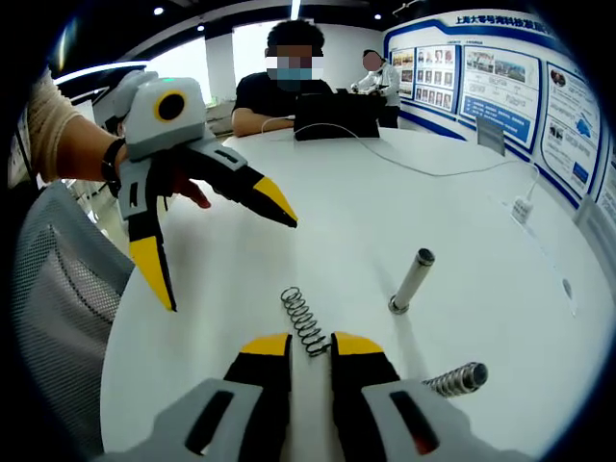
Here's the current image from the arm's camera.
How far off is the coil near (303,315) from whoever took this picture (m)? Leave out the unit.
0.139
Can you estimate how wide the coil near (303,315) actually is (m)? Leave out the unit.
0.017
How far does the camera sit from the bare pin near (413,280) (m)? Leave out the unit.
0.111
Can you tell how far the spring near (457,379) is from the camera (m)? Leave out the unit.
0.060
